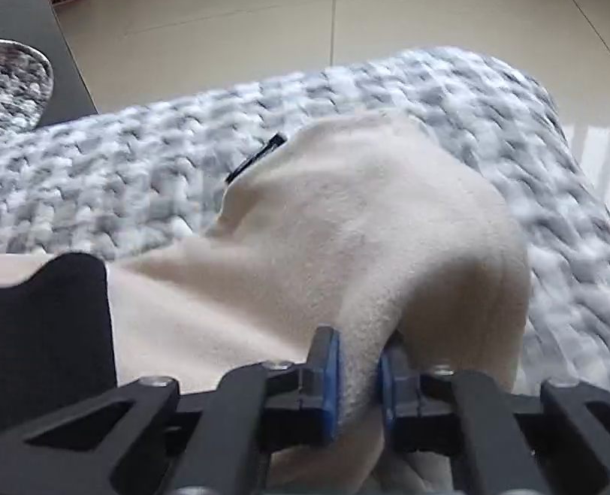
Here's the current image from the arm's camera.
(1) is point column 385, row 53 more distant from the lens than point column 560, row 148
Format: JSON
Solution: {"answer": true}
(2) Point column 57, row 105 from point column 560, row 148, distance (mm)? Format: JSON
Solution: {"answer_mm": 687}
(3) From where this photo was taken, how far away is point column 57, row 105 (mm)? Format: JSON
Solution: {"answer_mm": 740}
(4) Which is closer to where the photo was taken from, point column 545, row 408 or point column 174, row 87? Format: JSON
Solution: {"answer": "point column 545, row 408"}
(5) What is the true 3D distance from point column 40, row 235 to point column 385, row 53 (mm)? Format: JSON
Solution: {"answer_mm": 942}
